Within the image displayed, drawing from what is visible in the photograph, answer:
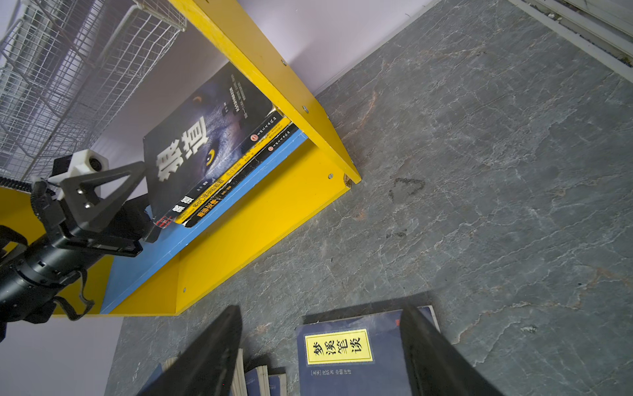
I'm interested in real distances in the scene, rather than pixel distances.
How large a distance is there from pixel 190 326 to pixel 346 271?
0.381 meters

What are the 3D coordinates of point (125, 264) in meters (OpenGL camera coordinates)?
(-0.363, -0.129, -0.414)

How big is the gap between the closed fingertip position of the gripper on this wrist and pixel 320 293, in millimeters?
252

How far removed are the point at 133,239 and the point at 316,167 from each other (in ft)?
0.923

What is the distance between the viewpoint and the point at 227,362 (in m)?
0.118

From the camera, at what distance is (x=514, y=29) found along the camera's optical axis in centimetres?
30.7

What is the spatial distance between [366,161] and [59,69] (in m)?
0.572

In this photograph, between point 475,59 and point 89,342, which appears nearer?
point 475,59

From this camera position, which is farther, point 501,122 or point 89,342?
point 89,342

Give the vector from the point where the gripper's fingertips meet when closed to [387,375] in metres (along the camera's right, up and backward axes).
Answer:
(0.074, -0.135, -0.144)

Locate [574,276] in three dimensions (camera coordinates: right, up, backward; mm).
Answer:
(227, -72, -198)

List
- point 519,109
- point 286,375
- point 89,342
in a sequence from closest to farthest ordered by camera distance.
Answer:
point 519,109 < point 286,375 < point 89,342

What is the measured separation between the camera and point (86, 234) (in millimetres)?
230

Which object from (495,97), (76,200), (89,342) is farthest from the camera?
(89,342)

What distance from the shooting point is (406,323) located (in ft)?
0.280

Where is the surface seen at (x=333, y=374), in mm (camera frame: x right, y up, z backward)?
(16, -208, -269)

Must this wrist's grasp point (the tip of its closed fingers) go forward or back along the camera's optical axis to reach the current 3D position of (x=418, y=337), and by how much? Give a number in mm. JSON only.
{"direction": "back", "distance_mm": 19}

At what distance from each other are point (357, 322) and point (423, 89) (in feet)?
1.095

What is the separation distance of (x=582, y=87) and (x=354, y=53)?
1.209 ft

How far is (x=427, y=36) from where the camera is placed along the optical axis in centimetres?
39.0

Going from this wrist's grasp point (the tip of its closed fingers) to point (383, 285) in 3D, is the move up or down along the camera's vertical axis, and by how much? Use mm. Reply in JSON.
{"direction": "down", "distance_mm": 63}

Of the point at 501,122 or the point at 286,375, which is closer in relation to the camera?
the point at 501,122

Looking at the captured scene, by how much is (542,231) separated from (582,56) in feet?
0.654

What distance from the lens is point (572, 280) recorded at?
19.7 centimetres

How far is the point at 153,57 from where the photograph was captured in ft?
1.027

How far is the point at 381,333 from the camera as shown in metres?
0.252

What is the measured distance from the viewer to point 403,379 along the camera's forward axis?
23.0 cm
